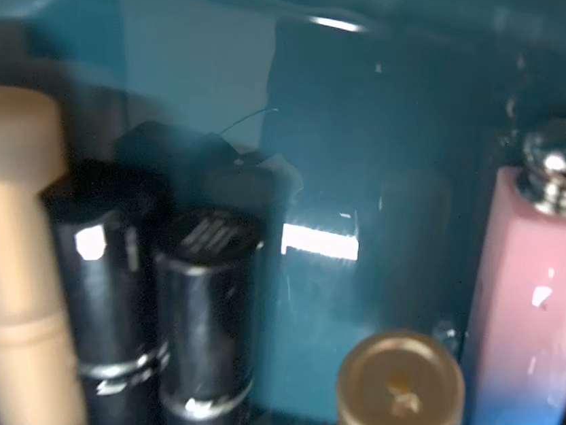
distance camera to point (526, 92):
7.5 cm
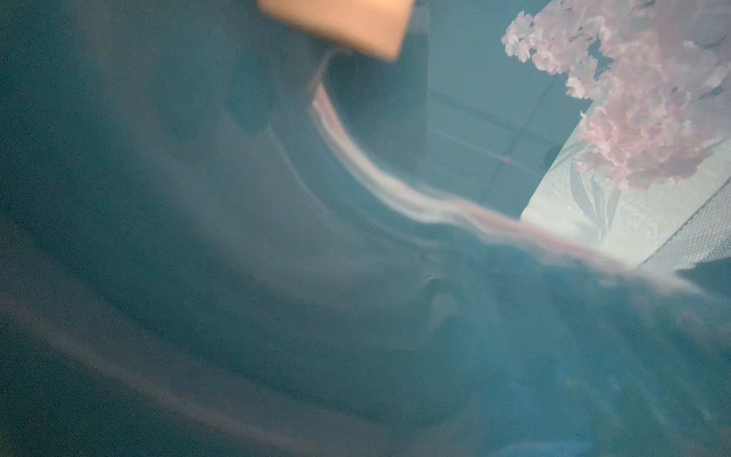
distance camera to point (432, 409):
8.5 cm
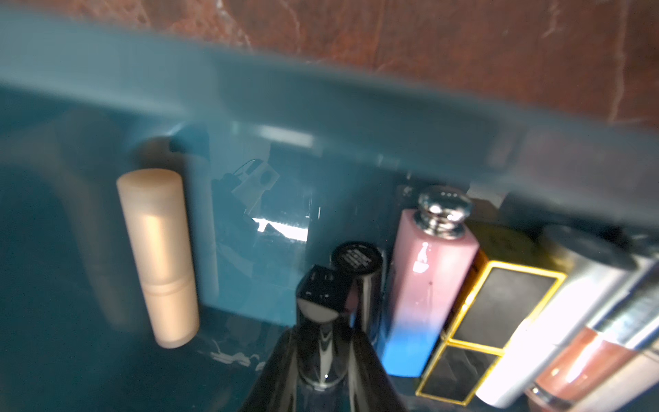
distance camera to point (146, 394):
11.6 cm
